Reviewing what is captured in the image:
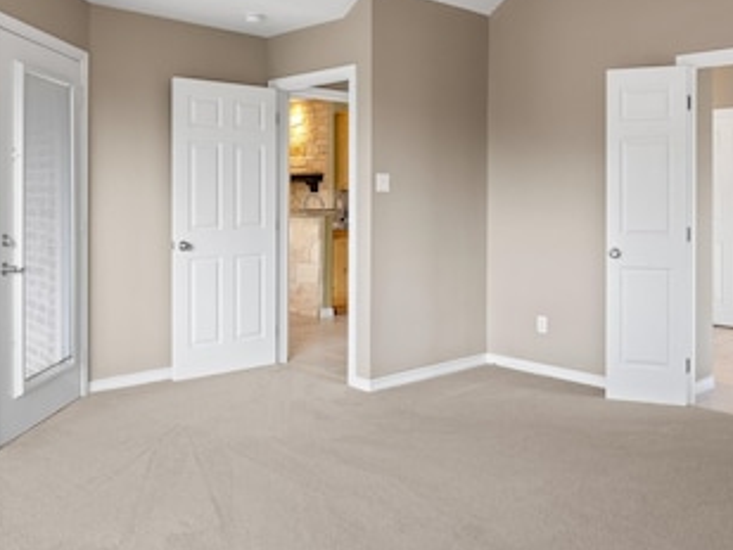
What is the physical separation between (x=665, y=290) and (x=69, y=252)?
3.73 meters

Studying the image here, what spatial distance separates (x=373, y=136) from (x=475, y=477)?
227 centimetres

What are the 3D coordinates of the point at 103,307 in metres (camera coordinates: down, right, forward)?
(0.20, -1.74, 4.65)

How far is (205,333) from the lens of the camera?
502cm

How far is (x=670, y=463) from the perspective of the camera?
3529 millimetres

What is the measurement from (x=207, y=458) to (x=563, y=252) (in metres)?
2.84

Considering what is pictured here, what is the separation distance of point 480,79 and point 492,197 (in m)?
0.92

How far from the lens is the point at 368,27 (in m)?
4.49

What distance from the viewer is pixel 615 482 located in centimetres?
330

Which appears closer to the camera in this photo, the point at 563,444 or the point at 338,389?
the point at 563,444

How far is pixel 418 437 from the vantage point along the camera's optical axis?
12.7 feet

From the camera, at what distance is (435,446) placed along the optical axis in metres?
3.72

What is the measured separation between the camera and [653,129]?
433cm

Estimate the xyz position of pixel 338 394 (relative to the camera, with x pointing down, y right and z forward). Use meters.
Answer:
(0.76, -0.18, 4.63)

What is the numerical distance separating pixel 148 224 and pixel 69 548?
8.43ft

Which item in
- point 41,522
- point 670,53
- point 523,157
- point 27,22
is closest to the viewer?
point 41,522

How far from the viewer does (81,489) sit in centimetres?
318

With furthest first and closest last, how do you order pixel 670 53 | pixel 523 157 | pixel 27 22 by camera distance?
pixel 523 157
pixel 670 53
pixel 27 22

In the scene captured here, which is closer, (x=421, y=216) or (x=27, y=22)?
(x=27, y=22)

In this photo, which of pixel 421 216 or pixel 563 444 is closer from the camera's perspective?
pixel 563 444

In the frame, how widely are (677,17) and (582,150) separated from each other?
104 centimetres

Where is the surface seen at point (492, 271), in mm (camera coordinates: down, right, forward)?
(-44, 972, 5408)

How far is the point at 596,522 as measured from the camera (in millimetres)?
2908
